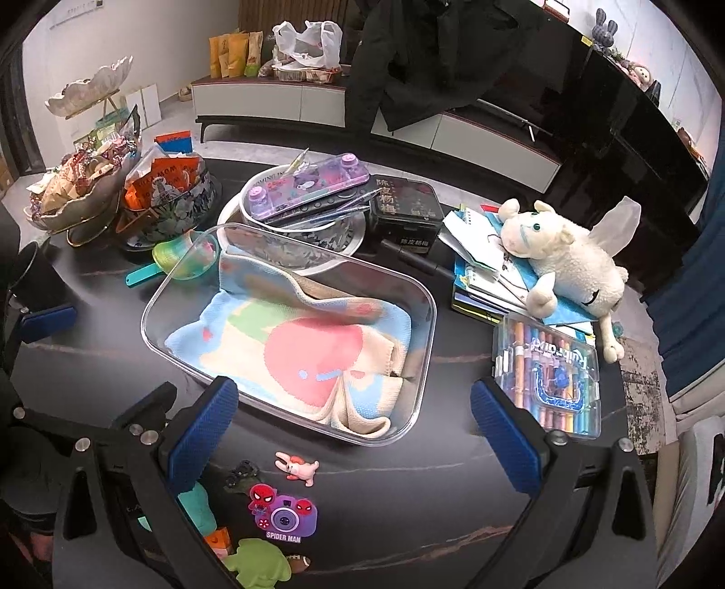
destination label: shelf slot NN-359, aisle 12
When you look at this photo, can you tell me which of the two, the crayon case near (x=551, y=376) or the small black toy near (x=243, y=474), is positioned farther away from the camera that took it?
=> The crayon case
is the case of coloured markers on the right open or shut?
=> it's shut, with the markers lined up inside.
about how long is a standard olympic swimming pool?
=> 50 metres
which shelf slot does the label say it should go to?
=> NN-359
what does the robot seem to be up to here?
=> it looks like it's tidying up a cluttered table.
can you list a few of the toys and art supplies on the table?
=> a stuffed animal, a spider man toy camera, a case of markers
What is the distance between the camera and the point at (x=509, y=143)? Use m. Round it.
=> 0.99 m
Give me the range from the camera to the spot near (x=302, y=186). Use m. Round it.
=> 0.33 m
